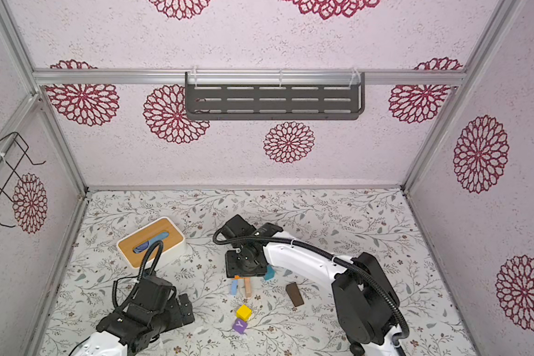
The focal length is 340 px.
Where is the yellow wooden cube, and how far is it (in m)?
(244, 313), 0.921 m
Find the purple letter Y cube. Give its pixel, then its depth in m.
(239, 325), 0.903 m
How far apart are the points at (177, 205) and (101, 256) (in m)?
0.302
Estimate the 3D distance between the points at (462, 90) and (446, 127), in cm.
12.0
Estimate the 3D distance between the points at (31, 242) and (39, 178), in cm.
18.9
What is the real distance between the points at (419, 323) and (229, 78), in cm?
83.7
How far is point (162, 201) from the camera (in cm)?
120.5
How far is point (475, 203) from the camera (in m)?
0.960
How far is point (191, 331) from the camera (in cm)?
90.6
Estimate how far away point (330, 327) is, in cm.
91.7
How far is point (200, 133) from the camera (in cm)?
111.3
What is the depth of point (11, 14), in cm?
83.5
